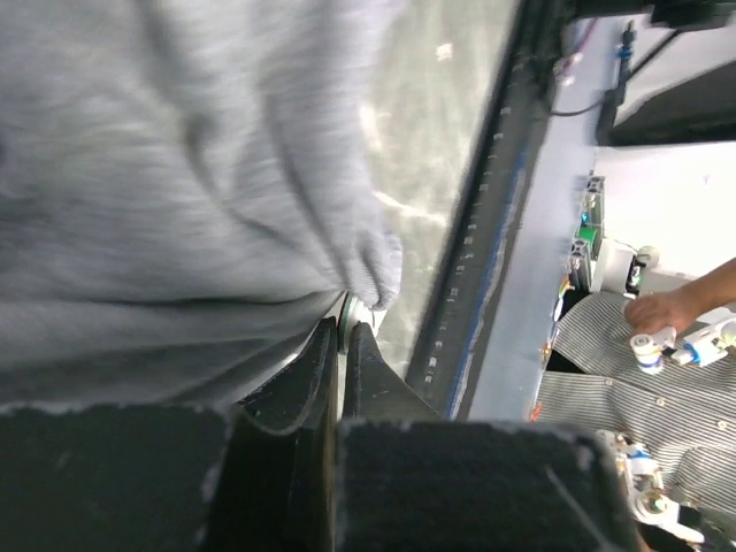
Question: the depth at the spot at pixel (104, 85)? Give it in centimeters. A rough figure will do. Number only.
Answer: 9

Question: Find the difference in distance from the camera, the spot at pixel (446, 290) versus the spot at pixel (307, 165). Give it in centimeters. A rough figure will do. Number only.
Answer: 19

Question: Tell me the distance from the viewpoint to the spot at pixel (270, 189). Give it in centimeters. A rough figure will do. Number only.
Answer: 12

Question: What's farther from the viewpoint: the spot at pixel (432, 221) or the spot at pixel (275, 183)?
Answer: spot at pixel (432, 221)

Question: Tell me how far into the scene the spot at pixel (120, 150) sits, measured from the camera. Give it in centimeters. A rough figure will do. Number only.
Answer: 9

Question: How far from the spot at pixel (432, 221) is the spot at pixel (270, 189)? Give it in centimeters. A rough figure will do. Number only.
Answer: 16

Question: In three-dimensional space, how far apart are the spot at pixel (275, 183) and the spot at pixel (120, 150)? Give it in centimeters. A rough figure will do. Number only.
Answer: 4

